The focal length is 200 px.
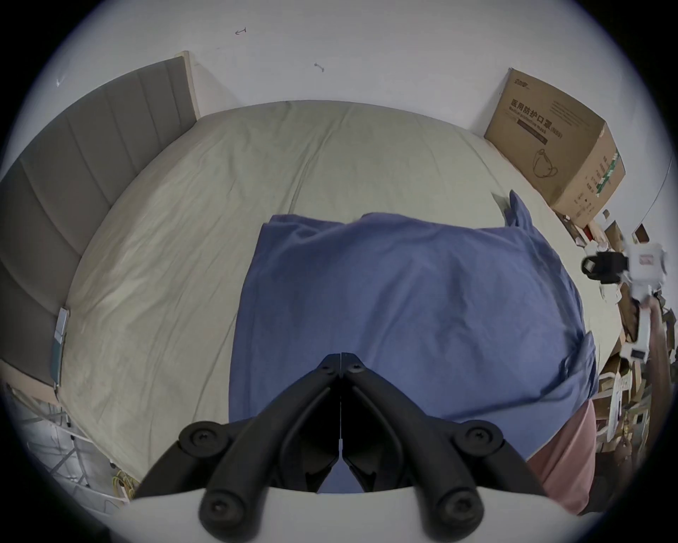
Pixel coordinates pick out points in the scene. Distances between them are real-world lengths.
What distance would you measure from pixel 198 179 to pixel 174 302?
27.1 cm

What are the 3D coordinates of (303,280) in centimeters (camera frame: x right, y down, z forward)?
(-3.9, 0.9, 21.3)

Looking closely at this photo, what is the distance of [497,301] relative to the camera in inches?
8.87

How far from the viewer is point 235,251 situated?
23.0cm

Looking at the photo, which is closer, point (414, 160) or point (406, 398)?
point (406, 398)

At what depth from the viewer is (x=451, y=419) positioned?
0.149 metres

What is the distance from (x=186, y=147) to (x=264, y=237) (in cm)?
52.0

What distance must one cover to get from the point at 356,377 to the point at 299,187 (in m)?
0.297

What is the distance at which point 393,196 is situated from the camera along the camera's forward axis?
31.2cm

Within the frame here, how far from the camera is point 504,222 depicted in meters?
0.325

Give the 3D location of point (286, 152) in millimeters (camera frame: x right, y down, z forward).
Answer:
(-110, -253, 366)

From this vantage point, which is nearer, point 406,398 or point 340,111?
point 406,398

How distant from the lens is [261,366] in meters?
0.164

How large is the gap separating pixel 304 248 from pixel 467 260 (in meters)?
0.227

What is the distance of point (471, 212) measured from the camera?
0.321m

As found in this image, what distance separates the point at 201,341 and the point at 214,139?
0.557m

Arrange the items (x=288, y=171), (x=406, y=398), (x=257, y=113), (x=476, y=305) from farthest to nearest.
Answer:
1. (x=257, y=113)
2. (x=288, y=171)
3. (x=476, y=305)
4. (x=406, y=398)

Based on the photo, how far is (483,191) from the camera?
37.8 cm

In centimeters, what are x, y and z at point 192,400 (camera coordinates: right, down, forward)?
(-14.5, 12.6, 13.6)

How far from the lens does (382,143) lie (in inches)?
16.83

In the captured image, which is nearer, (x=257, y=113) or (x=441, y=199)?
(x=441, y=199)

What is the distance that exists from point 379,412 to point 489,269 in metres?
0.290

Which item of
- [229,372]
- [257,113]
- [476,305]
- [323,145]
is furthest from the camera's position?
[257,113]
